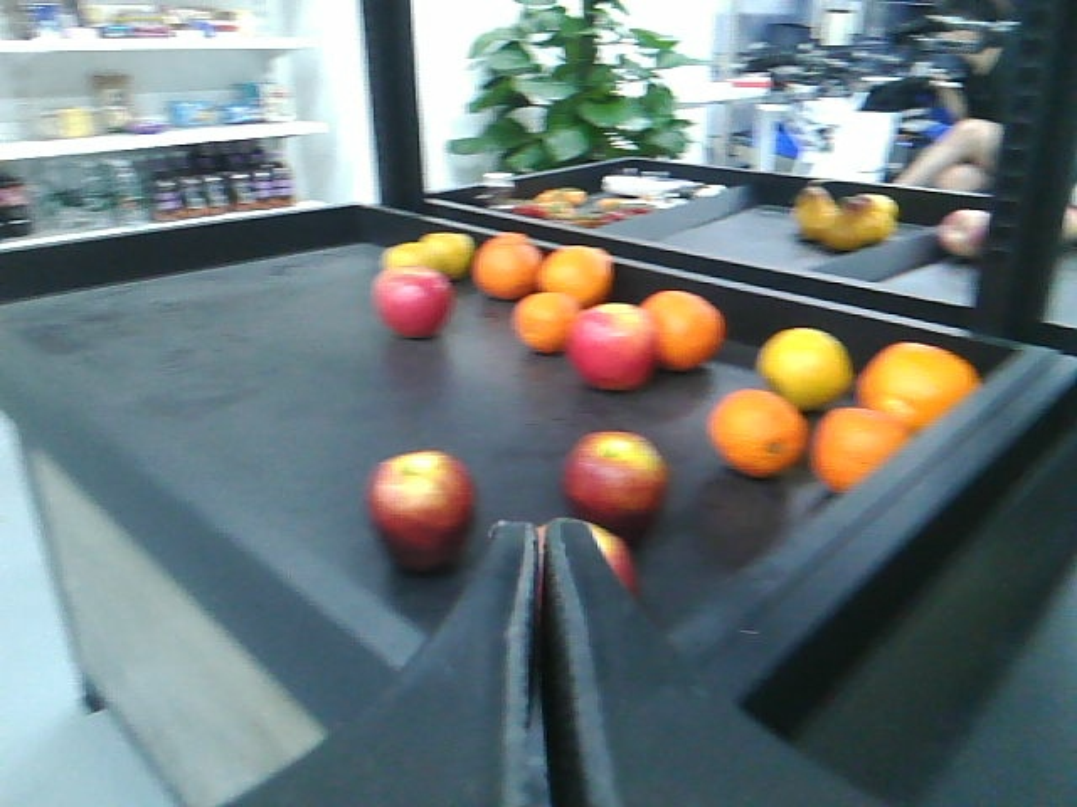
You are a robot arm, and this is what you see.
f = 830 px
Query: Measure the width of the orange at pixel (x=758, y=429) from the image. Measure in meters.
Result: 0.078 m
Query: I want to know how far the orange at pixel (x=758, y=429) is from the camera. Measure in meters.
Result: 0.692 m
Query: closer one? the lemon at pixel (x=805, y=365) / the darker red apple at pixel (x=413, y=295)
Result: the lemon
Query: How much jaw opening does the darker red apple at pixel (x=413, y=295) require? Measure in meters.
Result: 0.097 m
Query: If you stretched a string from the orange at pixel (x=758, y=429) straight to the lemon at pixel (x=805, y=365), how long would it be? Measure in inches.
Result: 6.0 in
